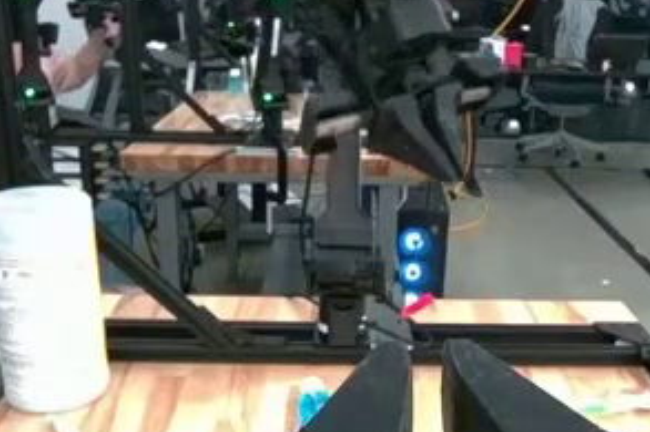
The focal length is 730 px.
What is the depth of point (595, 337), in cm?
89.1
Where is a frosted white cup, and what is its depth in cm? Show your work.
Location: (41, 295)
Edge pixels: (30, 186), (55, 410)
Size in the image = sqrt((55 - 30)**2 + (410 - 186)**2) = 225 px
Actual size ~ 22.6 cm
Depth = focal length * actual size / size in the image = 730 * 22.6 / 225 = 73.3 cm
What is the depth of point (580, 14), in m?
4.06
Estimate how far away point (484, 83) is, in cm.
58.5
